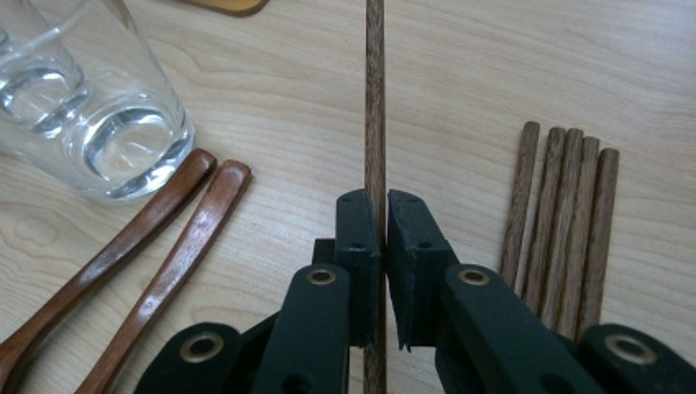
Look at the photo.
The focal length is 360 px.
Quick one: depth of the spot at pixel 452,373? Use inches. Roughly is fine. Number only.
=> 3
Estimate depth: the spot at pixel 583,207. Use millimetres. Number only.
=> 149
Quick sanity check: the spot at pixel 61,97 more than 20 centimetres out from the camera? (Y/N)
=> N
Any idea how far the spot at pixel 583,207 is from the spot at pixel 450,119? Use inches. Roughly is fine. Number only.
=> 3
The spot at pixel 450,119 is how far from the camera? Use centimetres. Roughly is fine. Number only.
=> 18
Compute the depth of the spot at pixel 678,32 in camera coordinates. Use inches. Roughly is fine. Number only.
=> 8
